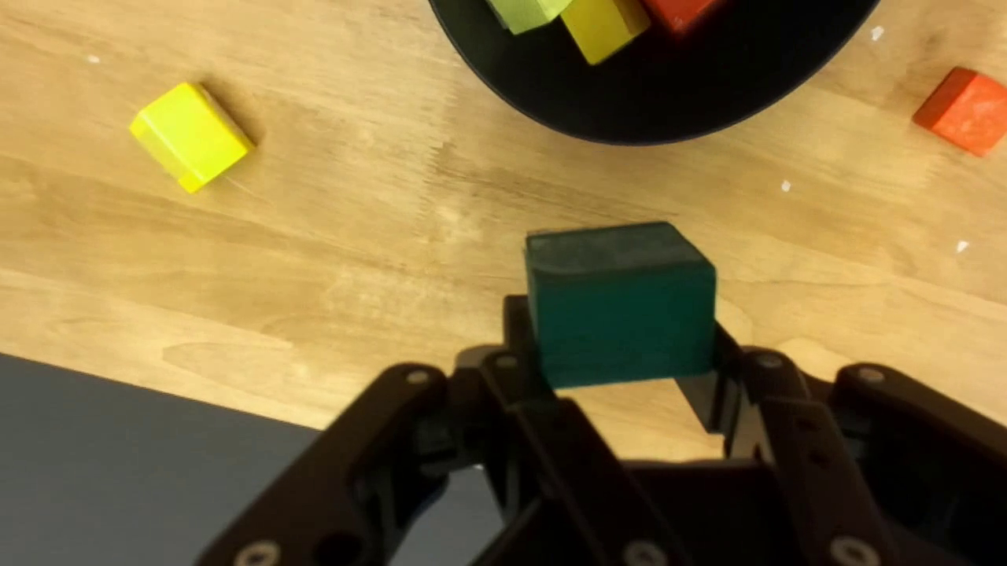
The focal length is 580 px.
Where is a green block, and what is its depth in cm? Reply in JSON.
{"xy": [620, 280], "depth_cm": 12.6}
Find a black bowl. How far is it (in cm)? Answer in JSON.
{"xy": [673, 89], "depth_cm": 24.0}
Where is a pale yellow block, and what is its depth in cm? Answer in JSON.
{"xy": [606, 22], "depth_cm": 24.1}
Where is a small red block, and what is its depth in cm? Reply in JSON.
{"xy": [963, 112], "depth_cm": 26.2}
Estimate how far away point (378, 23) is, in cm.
27.2
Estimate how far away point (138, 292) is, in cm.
35.6
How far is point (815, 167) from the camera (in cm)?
29.5
